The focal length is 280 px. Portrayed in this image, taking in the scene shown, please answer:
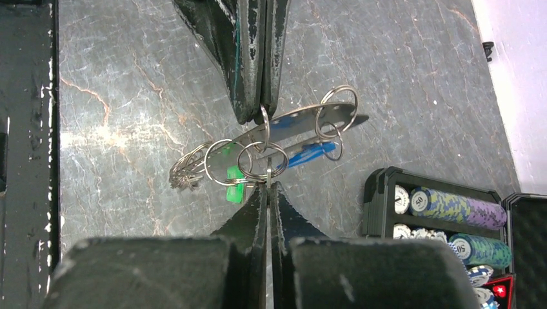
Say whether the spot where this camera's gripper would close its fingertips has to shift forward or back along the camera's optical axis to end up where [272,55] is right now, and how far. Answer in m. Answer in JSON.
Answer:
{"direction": "back", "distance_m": 0.046}

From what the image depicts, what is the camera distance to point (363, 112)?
0.43 metres

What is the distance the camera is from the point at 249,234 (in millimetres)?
80

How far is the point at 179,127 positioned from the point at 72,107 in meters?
0.12

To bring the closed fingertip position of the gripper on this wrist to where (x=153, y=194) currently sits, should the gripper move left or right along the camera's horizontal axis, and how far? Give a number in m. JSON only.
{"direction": "left", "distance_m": 0.139}

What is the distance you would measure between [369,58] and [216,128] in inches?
10.92

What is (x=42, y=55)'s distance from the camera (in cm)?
32.2

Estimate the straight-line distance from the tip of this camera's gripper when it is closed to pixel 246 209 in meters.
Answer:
0.05

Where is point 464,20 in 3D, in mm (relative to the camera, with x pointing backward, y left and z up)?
(-535, -373, 263)

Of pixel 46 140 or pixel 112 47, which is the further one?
pixel 112 47

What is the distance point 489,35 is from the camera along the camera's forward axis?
548 mm

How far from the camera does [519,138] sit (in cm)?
51.4

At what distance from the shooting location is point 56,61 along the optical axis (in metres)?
0.33

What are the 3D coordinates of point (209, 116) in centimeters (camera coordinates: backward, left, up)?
(-36.4, 8.1, 5.1)

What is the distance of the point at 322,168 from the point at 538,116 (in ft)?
1.37

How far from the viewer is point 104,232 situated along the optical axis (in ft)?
1.01

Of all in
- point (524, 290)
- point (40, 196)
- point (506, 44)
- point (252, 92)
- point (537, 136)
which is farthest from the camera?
point (506, 44)

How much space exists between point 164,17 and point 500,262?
1.811 ft

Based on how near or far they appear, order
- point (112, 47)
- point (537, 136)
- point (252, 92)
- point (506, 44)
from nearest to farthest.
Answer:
point (252, 92) → point (112, 47) → point (537, 136) → point (506, 44)

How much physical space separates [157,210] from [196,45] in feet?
0.73

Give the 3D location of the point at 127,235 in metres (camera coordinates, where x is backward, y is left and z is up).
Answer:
(-0.313, 0.163, -0.090)

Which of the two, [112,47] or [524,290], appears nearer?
[112,47]

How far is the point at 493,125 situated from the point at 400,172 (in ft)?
0.95

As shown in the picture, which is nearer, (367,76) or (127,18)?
(127,18)

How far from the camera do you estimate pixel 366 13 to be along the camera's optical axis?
46.9cm

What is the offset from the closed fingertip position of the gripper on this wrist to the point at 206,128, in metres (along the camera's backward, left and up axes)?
(-0.210, 0.084, 0.052)

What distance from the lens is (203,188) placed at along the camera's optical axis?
0.34m
